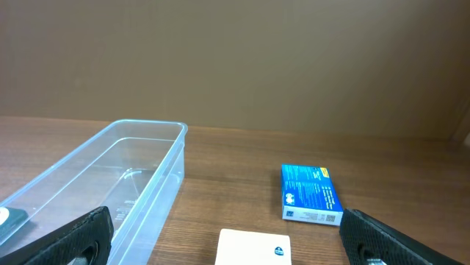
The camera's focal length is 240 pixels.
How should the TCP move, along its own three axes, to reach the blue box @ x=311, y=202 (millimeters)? right: 112, down: 164, forward: 199
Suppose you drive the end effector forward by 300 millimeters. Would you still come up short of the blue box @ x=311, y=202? no
